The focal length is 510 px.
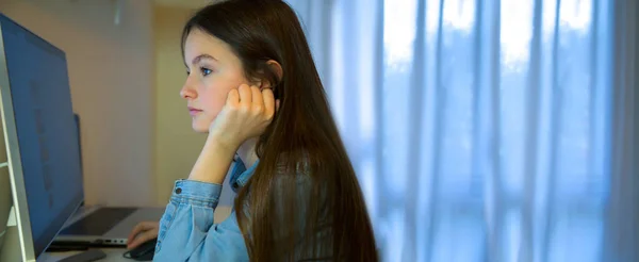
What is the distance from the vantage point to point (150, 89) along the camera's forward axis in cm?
176

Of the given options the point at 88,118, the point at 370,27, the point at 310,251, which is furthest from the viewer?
the point at 370,27

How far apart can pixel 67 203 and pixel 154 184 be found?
2.25 feet

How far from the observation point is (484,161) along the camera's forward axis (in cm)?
214

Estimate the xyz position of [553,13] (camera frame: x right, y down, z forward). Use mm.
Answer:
(977, -492, 2125)

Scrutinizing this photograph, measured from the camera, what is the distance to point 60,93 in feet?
3.67

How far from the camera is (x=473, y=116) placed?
213cm

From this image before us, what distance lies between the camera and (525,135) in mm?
2139

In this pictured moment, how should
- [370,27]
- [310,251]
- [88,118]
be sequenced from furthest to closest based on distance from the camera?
[370,27] > [88,118] > [310,251]

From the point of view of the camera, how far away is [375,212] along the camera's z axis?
214 cm

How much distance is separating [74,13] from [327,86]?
955 millimetres

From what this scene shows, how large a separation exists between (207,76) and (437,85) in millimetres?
1452

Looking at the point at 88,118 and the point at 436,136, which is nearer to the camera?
the point at 88,118

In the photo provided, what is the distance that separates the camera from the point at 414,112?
2.12 meters

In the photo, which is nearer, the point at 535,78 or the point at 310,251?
the point at 310,251

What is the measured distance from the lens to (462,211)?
215 centimetres

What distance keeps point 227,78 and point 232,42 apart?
0.06m

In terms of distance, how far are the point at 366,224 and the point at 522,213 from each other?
1533 millimetres

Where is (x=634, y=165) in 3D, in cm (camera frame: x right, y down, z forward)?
(136, 15, 220)

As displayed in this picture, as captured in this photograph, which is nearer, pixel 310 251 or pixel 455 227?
pixel 310 251

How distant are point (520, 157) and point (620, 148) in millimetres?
444

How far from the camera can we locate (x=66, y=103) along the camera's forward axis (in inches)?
47.4

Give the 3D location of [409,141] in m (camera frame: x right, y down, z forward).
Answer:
(0.38, 0.04, 2.12)
